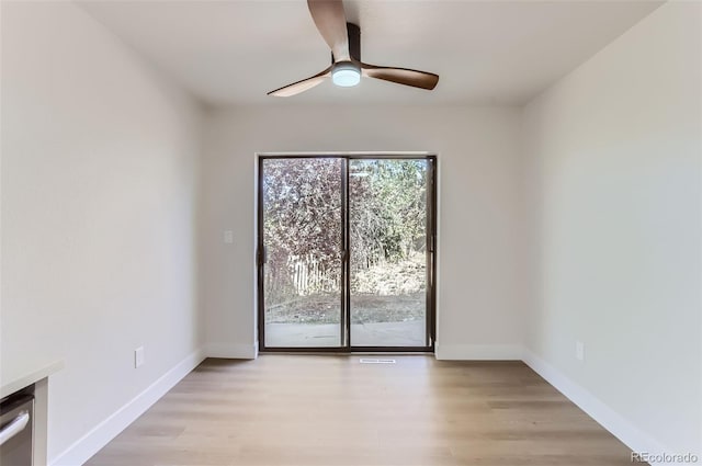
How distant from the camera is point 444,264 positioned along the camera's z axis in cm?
338

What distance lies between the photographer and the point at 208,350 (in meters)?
3.38

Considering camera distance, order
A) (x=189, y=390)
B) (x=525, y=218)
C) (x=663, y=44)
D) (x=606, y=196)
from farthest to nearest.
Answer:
1. (x=525, y=218)
2. (x=189, y=390)
3. (x=606, y=196)
4. (x=663, y=44)

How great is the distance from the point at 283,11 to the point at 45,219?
59.0 inches

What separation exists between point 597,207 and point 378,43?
1.71 m

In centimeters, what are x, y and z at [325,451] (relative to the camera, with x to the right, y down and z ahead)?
(-14, 116, 195)

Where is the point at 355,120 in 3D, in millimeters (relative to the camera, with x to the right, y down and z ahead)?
(45, -1034, 3350)

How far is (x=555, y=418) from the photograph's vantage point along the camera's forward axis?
2307 millimetres

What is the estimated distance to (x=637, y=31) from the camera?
1.99 meters

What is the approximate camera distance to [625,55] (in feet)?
6.86

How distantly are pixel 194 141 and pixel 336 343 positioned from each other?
7.35ft

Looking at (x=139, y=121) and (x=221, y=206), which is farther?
(x=221, y=206)

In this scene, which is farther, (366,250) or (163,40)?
(366,250)

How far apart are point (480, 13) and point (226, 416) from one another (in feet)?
9.01

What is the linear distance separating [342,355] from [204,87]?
2.59 meters

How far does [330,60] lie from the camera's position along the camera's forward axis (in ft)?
7.90

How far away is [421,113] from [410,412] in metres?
2.47

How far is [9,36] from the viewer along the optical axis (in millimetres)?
1475

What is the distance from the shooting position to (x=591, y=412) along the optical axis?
2.33 meters

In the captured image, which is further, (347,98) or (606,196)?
(347,98)

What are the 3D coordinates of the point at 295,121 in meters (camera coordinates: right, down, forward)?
(-0.51, -1.03, 3.37)

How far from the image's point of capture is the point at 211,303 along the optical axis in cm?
339

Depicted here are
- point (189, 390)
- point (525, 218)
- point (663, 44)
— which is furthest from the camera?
point (525, 218)
